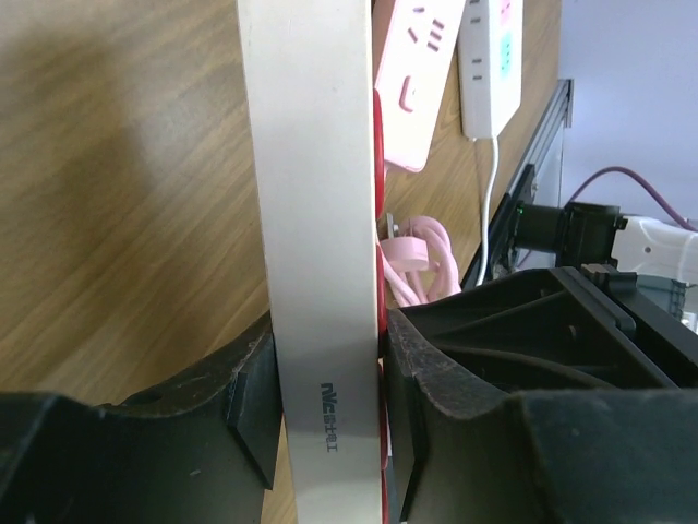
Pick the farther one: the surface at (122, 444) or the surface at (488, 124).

the surface at (488, 124)

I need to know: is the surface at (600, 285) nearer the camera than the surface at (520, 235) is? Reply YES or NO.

YES

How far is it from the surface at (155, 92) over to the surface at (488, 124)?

29.2 centimeters

